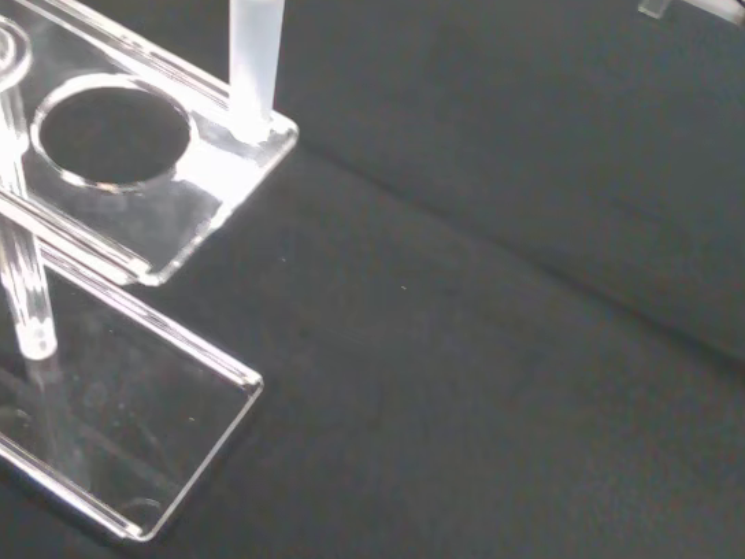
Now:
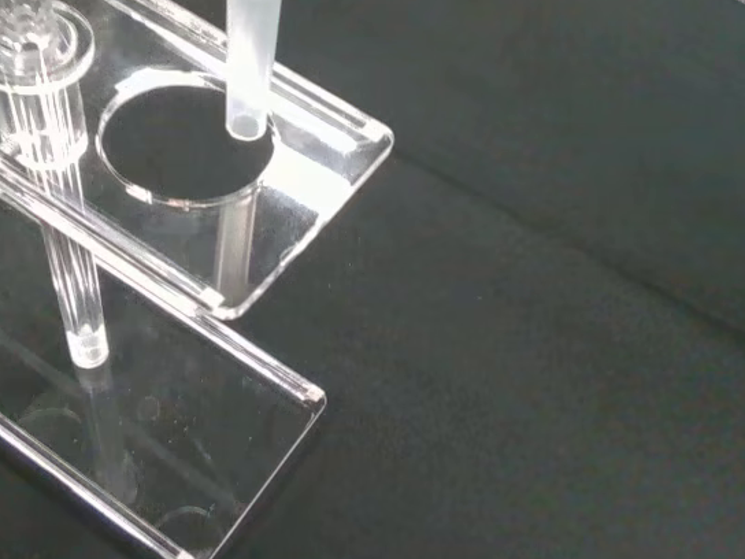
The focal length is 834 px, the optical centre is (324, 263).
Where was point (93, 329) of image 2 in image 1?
[41, 321]
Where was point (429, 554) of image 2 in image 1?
[358, 518]
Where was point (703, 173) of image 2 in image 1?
[610, 171]
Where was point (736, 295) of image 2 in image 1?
[639, 280]
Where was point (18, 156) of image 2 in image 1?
out of view
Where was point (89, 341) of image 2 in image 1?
[37, 333]
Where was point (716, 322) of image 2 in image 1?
[621, 305]
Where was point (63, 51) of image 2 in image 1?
[2, 58]
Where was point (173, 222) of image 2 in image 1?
[102, 203]
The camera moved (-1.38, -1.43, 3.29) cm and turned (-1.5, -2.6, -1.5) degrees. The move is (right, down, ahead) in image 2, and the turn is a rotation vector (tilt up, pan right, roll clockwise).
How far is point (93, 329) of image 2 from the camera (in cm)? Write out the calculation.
Match in image 1: (41, 321)
Lens distortion: small
With the camera's turn undone = (41, 321) rotated by (1.5, 2.6, 1.5) degrees = (82, 292)
Disparity in y = 292 - 329 = -37 px
Pixels from centre = 292 - 263 = 29 px
Depth = (focal length × move down - pixels from centre × move ahead) / disparity = (834 × (-1.43) - 29 × 3.29) / (-37) = (-1192.62 - 95.41) / (-37) = -1288.03 / (-37) = 34.8 cm
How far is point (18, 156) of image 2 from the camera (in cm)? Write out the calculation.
Match in image 1: out of view, so can't triangulate
Depth ≈ 21.5 cm
